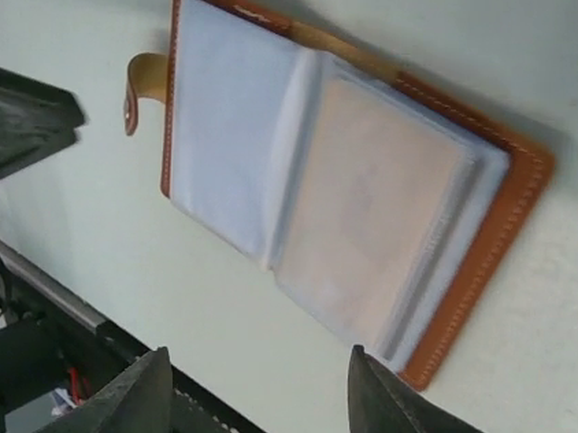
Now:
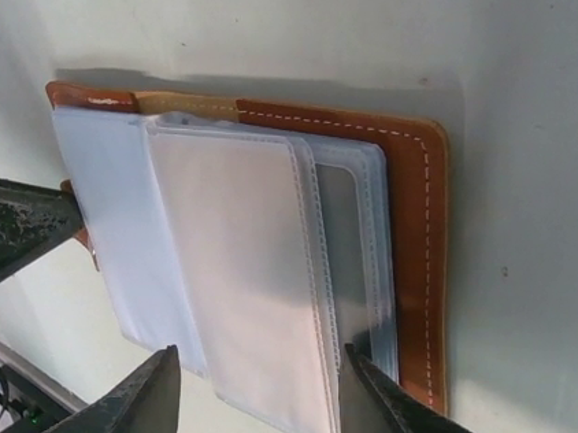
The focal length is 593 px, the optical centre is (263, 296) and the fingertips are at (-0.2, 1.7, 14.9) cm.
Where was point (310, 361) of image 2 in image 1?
[393, 293]
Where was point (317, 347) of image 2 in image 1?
[401, 285]
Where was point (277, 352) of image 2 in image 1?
[362, 276]
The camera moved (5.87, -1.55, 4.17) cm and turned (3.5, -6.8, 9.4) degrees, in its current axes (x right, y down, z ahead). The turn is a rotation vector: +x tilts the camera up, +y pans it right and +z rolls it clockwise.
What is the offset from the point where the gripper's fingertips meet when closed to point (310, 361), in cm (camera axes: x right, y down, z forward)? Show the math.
Match in image 1: (393, 293)
Lens distortion: small
Corrected for the turn = (393, 293) rotated by (-3.5, 6.8, -9.4) degrees = (470, 302)
Parallax in x = 470 - 310 = 160 px
Pixels from centre = 470 - 263 = 207 px
Depth = (focal length * move right - pixels from centre * move ahead) / parallax = (593 * 5.87 - 207 * 4.17) / 160 = (3480.91 - 863.19) / 160 = 2617.72 / 160 = 16.4 cm
Right of the camera = (x - centre x) * depth / focal length = (310 - 263) * 16.4 / 593 = 1.3 cm
Down from the camera = (y - centre y) * depth / focal length = (361 - 296) * 16.4 / 593 = 1.8 cm
From the fingertips = (right, down, depth) - fingertips = (1.3, 1.8, 16.4) - (-0.2, 1.7, 14.9) = (1.5, 0.1, 1.5) cm
Is that point where the fingertips would close? maybe
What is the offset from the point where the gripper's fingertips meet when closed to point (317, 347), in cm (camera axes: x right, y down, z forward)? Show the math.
Match in image 1: (401, 285)
Lens distortion: small
Corrected for the turn = (401, 285) rotated by (-3.5, 6.8, -9.4) degrees = (476, 292)
Parallax in x = 476 - 317 = 159 px
Pixels from centre = 476 - 263 = 213 px
Depth = (focal length * move right - pixels from centre * move ahead) / parallax = (593 * 5.87 - 213 * 4.17) / 159 = (3480.91 - 888.21) / 159 = 2592.7 / 159 = 16.3 cm
Right of the camera = (x - centre x) * depth / focal length = (317 - 263) * 16.3 / 593 = 1.5 cm
Down from the camera = (y - centre y) * depth / focal length = (347 - 296) * 16.3 / 593 = 1.4 cm
From the fingertips = (right, down, depth) - fingertips = (1.5, 1.4, 16.3) - (-0.2, 1.7, 14.9) = (1.7, -0.3, 1.4) cm
Is that point where the fingertips would close? maybe
